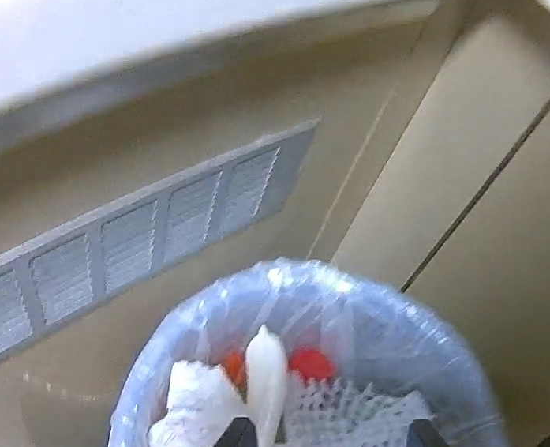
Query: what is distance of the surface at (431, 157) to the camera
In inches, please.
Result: 15.7 in
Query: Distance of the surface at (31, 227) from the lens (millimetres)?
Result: 223 mm
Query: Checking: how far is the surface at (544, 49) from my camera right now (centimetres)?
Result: 29.4 cm
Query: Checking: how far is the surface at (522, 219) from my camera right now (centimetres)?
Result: 35.2 cm
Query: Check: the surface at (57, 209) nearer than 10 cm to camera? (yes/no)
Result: No
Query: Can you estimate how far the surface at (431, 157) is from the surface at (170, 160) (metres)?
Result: 0.211 m
